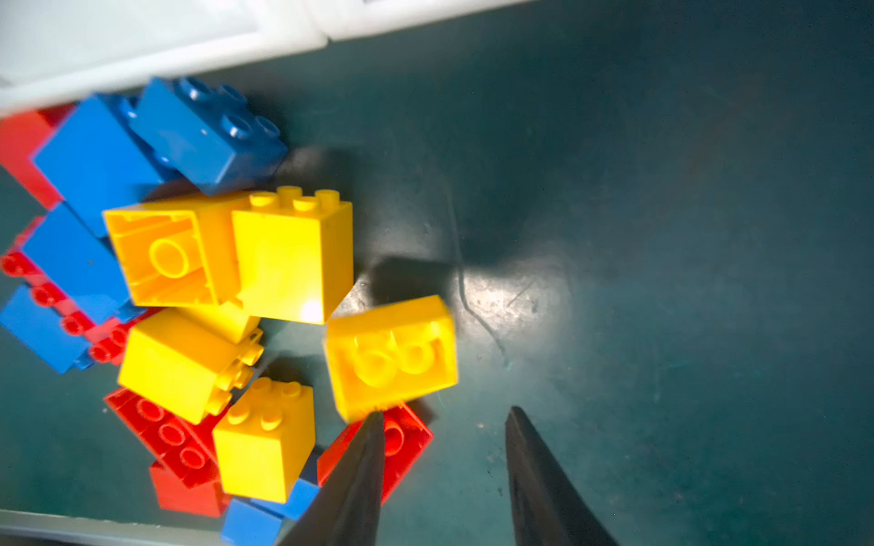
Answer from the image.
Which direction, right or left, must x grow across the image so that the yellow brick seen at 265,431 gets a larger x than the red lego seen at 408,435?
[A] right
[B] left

[B]

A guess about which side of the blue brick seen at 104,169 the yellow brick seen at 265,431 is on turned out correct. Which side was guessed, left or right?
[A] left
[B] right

[B]

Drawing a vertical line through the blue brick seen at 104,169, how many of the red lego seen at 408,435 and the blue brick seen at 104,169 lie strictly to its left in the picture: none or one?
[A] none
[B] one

[A]

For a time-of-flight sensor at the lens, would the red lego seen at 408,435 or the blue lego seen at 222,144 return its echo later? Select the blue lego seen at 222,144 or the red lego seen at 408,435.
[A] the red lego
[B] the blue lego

[A]

